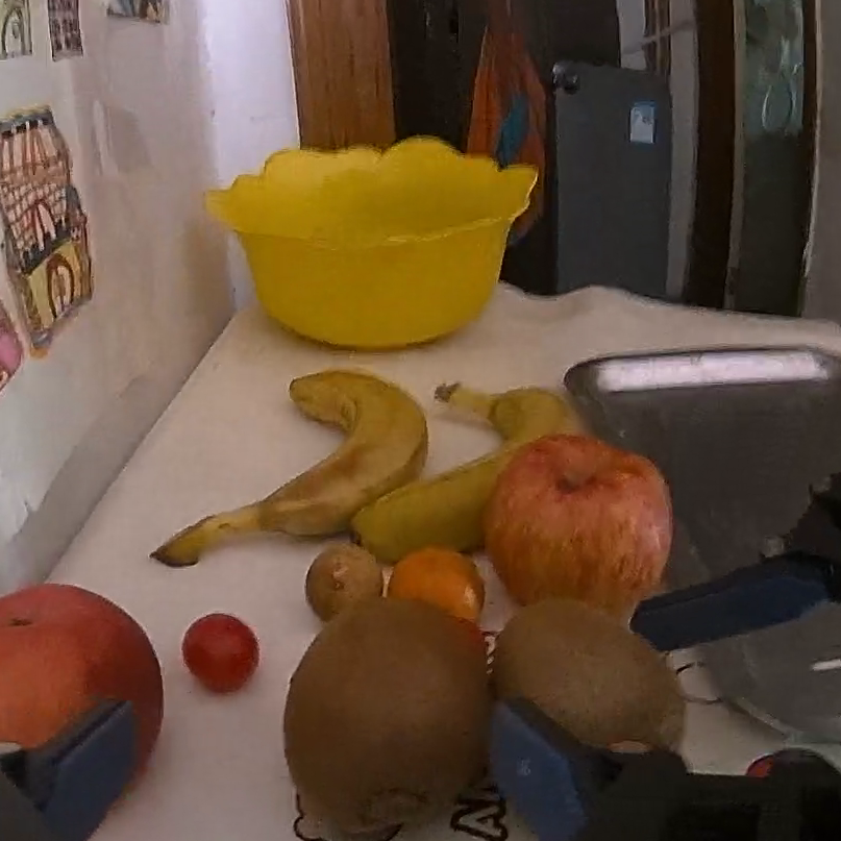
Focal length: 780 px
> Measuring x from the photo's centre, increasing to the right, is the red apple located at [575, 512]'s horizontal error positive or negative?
positive
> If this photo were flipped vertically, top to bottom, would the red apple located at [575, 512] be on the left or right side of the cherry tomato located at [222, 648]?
right
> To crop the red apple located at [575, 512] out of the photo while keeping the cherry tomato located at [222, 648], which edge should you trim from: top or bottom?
top
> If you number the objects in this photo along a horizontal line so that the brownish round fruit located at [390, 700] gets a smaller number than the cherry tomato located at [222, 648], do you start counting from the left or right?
right
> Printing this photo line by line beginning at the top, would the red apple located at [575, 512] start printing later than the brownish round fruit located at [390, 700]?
no
